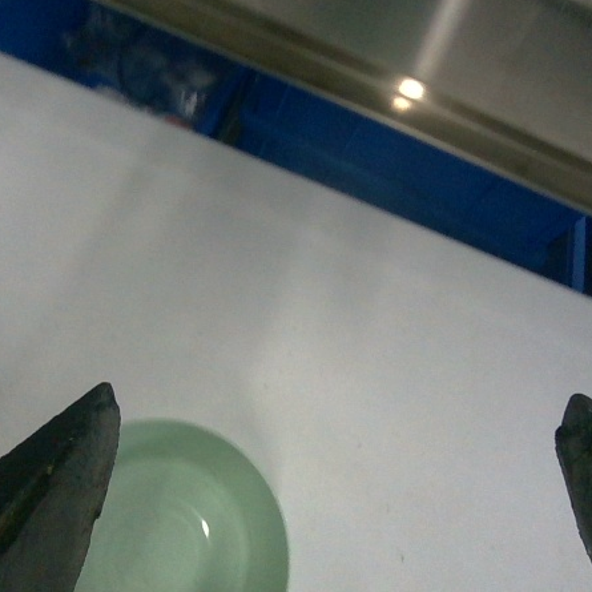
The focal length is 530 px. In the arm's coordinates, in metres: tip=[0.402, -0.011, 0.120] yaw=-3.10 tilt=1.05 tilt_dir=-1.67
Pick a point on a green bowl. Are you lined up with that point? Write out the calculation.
Green bowl: at (188, 523)
Where the gripper would land if lowered vertically: (217, 512)
Gap right in the picture ≈ -0.014 m
Gap up in the picture ≈ -0.006 m
Picture right, in the arm's axes = (cos(yaw), sin(yaw)) = (cos(-3.10), sin(-3.10)) = (-0.999, -0.042)
Picture up, in the arm's axes = (-sin(yaw), cos(yaw)) = (0.042, -0.999)
Move = gap right · picture right + gap up · picture up = -0.014 · (-0.999, -0.042) + (-0.006) · (0.042, -0.999) = (0.014, 0.007) m
Target = tip + move = (0.402, -0.011) + (0.014, 0.007) = (0.416, -0.004) m
Length of the move = √(0.014² + 0.007²) = 0.016 m
Lined up (within 0.02 m)? 0.016 < 0.02, so yes
